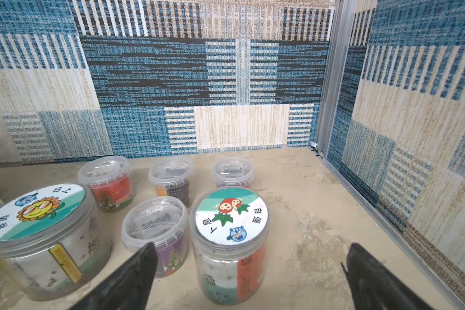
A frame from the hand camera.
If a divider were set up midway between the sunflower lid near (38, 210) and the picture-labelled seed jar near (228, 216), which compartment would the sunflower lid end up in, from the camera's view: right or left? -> left
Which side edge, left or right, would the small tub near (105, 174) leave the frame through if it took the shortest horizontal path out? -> left
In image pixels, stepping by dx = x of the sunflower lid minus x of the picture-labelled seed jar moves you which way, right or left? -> left
